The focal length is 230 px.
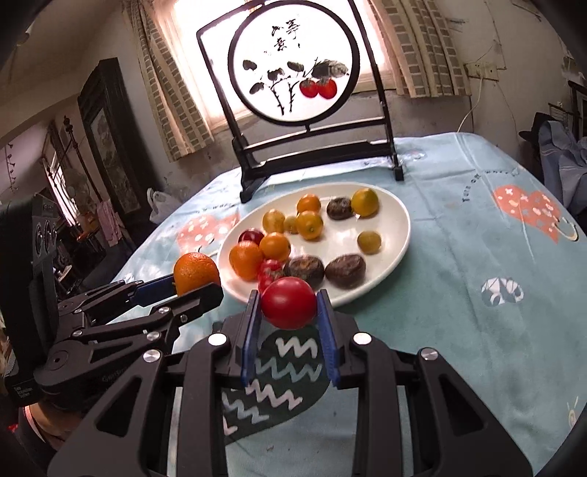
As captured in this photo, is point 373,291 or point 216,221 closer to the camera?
point 373,291

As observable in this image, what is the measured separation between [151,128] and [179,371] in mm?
1723

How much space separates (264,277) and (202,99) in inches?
50.58

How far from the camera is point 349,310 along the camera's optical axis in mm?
212

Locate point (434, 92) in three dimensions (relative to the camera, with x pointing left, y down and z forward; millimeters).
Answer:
(-552, -562, 593)

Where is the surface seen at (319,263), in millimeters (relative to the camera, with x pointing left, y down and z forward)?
(-31, 25, 235)

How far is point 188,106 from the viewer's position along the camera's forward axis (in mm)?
990

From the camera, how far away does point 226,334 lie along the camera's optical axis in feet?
0.277

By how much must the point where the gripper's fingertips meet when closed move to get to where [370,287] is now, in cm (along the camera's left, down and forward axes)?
(-6.8, 0.5, 5.5)

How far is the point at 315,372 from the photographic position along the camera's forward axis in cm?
17.0

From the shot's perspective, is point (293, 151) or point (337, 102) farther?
point (293, 151)

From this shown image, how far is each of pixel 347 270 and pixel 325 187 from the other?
204 millimetres

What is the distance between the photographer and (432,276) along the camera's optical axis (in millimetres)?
203

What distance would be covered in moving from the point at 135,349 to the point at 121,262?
6.729ft

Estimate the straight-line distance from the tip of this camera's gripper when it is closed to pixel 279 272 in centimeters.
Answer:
11.1

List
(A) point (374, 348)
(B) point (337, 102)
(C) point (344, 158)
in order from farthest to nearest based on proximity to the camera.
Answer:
(C) point (344, 158)
(B) point (337, 102)
(A) point (374, 348)

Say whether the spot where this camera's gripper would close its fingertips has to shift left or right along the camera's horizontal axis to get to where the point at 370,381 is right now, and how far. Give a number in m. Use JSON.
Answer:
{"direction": "right", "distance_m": 0.023}

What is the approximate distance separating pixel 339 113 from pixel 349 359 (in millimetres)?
1097

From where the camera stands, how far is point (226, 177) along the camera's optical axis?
737 millimetres

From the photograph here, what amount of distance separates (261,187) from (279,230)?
256 mm

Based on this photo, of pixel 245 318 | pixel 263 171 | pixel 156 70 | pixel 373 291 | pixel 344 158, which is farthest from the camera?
pixel 156 70

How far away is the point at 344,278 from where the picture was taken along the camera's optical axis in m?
0.212

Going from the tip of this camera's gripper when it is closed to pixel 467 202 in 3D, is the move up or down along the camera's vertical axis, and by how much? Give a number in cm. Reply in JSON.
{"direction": "up", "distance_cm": 9.0}

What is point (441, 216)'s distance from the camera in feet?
0.839

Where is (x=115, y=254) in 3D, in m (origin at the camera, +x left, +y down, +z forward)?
(1.551, 0.131, 1.548)

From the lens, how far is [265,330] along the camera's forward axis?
0.219 m

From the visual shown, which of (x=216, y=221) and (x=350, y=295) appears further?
(x=216, y=221)
